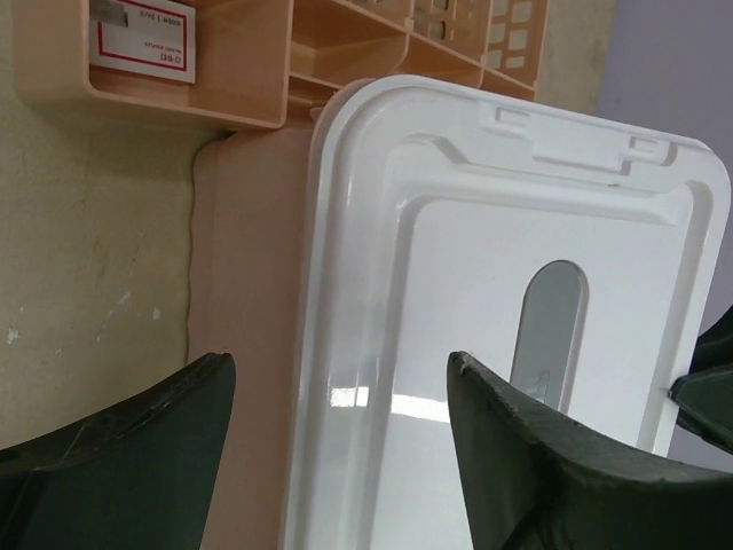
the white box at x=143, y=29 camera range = 9.2 in
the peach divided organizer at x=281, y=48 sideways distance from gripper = 1.1 in left
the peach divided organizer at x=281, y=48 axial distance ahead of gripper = 5.4 in
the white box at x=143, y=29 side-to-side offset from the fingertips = 3.9 in left
